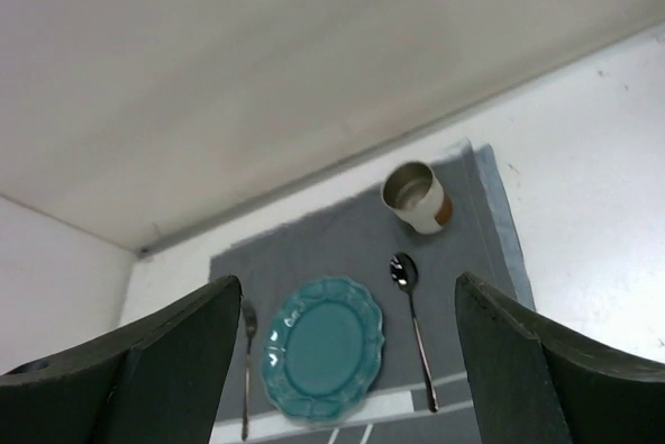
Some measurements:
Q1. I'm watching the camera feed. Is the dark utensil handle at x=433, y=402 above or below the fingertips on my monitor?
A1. below

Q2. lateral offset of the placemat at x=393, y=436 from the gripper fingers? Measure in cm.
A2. right 4.3

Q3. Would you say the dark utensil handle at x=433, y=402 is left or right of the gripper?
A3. right

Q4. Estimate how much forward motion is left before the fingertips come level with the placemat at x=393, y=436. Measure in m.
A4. 0.064

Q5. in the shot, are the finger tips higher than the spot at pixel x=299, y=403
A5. yes

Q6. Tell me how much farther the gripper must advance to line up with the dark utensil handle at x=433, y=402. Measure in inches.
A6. 3.7

